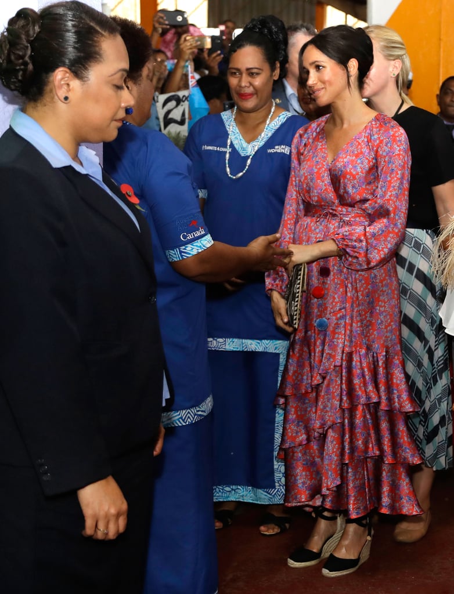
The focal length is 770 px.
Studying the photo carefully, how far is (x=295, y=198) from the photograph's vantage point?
2.89 m

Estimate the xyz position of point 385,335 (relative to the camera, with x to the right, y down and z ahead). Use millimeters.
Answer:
(573, 140, 2771)

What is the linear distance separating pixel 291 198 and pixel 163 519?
1264mm

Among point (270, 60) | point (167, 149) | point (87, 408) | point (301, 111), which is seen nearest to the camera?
point (87, 408)

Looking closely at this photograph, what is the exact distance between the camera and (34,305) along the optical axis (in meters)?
1.33

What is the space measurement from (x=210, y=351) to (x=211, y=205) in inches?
24.4

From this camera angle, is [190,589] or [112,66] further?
[190,589]

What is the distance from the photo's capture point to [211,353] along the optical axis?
3281 millimetres

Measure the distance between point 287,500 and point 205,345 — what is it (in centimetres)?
87

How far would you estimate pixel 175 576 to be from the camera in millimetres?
2385

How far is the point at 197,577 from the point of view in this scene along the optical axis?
2.39 meters

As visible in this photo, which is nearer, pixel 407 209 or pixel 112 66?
pixel 112 66

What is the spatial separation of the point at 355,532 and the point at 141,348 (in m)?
1.69

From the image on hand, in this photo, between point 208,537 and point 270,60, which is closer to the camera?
point 208,537

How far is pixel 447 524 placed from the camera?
3293mm

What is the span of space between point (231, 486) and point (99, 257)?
2.10 meters

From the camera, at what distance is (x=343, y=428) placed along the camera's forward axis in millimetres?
2762

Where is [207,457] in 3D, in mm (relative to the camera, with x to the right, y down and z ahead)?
(-62, 511, 2439)

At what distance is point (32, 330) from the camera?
1331 mm

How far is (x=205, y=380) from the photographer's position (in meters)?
2.39

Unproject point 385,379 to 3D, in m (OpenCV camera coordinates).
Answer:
(0.57, 0.30, 2.76)

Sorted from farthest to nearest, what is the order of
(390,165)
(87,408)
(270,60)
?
(270,60) → (390,165) → (87,408)

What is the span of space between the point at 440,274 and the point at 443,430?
30.1 inches
